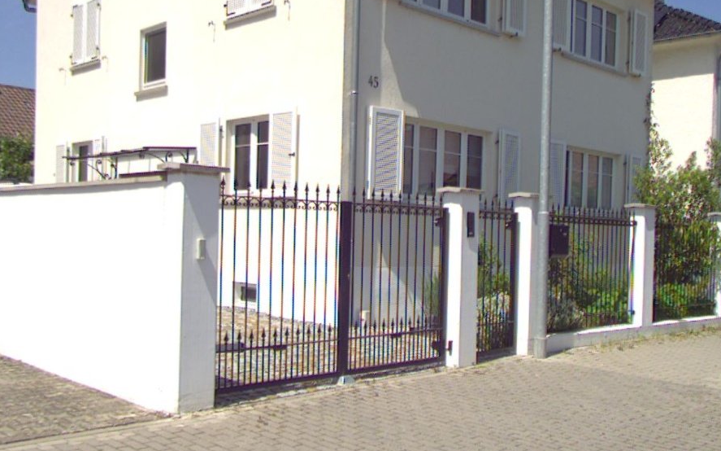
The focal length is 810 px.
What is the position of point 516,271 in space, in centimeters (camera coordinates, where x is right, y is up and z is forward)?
(182, -52, 954)

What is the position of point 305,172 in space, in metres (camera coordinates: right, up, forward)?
(-0.81, 0.75, 11.83)

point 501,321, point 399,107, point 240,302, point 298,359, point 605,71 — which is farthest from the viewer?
point 605,71

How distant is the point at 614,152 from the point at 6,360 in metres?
12.9

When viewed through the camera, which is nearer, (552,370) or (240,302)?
(552,370)

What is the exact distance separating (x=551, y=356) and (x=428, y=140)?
479 centimetres

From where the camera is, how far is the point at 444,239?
8593mm

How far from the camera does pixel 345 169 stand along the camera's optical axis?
1134 centimetres

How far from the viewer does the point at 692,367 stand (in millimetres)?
9132

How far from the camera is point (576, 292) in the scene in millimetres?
12609

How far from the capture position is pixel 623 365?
909 cm

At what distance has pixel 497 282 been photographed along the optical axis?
11475 mm

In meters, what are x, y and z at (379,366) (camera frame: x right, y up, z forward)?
(0.18, -1.33, 7.94)

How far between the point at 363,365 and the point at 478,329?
1.72 metres

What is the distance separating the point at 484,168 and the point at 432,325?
570 cm

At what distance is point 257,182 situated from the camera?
1284 cm

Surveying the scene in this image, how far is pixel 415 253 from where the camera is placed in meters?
12.5

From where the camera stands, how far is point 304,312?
38.3ft

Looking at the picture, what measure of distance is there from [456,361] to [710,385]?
248 cm

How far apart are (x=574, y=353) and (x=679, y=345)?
195cm

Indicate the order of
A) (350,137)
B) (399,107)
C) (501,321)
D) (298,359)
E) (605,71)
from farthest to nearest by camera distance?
(605,71)
(399,107)
(350,137)
(501,321)
(298,359)

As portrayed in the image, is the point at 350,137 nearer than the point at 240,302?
Yes
